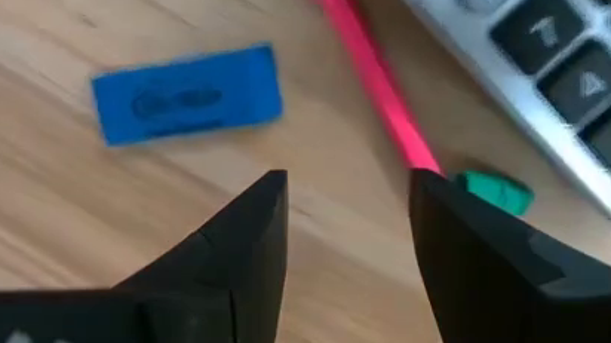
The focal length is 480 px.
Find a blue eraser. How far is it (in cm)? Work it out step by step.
Pixel: (189, 94)
Opposite edges: (99, 114), (278, 80)
Span in the image = sqrt((278 - 99)^2 + (114 - 80)^2) = 182 px
Physical span ≈ 5.3 cm
Distance from the camera = focal length * physical span / span in the image = 480 * 5.3 / 182 = 14.0 cm
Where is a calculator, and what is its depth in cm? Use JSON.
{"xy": [596, 2], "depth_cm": 10.9}
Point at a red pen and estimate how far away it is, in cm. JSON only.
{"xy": [335, 2], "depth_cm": 12.7}
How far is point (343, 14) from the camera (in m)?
0.13
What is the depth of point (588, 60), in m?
0.11
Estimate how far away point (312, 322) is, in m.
0.15
